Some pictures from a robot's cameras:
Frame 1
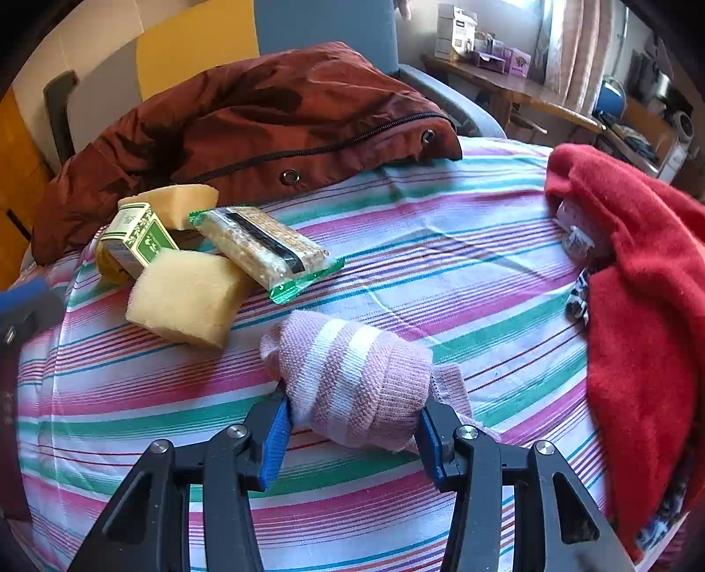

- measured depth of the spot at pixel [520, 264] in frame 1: 6.9 inches.
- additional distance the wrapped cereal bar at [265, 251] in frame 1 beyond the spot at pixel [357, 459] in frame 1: 0.9 inches.
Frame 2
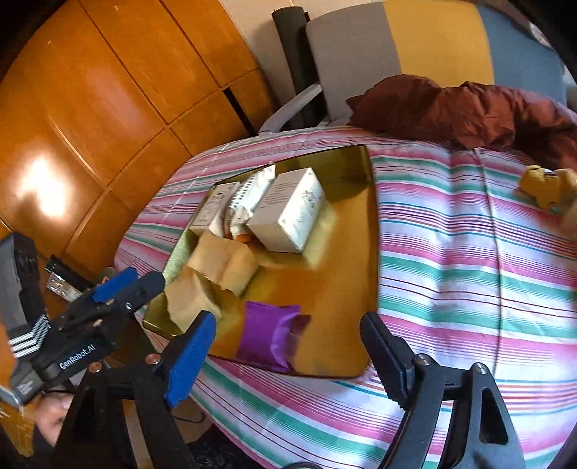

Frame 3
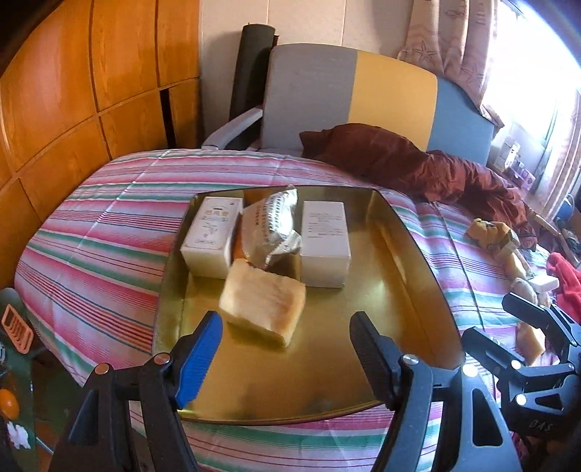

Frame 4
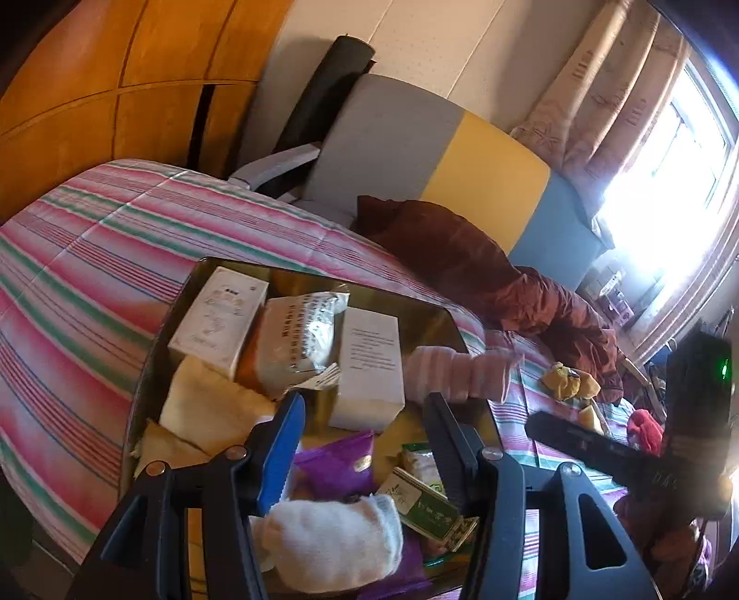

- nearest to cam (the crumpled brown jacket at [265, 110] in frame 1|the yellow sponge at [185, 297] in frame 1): The yellow sponge.
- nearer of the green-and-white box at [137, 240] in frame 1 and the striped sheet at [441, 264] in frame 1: The green-and-white box.
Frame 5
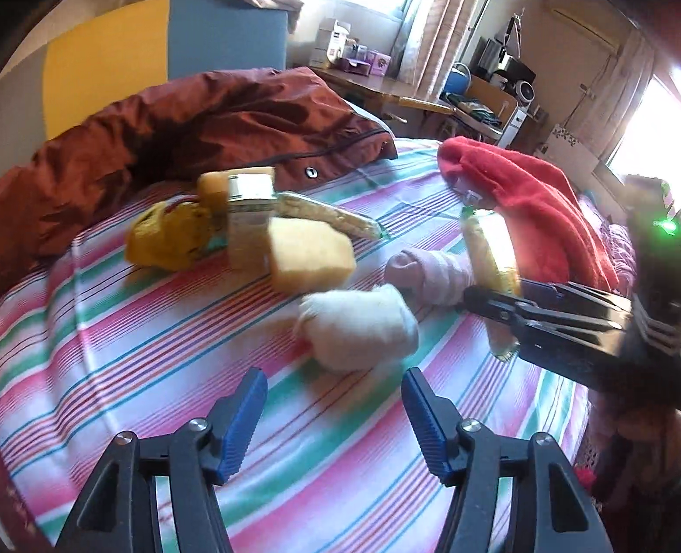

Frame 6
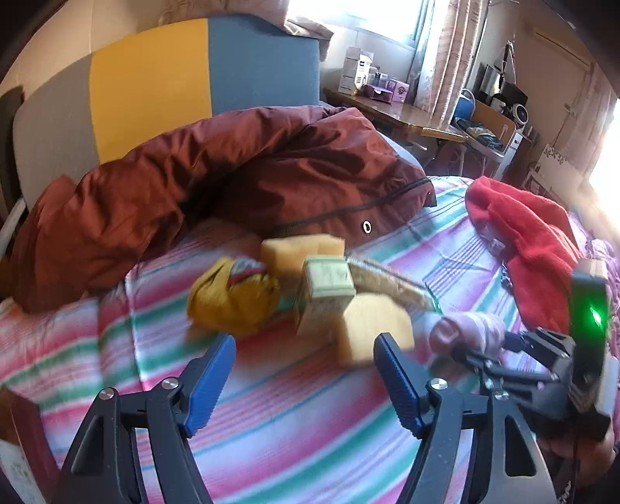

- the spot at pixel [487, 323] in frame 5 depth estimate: 6.3 inches.
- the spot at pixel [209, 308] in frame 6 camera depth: 6.6 inches.
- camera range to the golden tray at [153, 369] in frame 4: 5.8 inches.
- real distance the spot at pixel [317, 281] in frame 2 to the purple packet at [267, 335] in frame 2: 3.2 inches.
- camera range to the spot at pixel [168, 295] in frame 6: 7.9 inches.
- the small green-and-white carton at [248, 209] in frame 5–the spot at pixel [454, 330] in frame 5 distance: 7.7 inches.
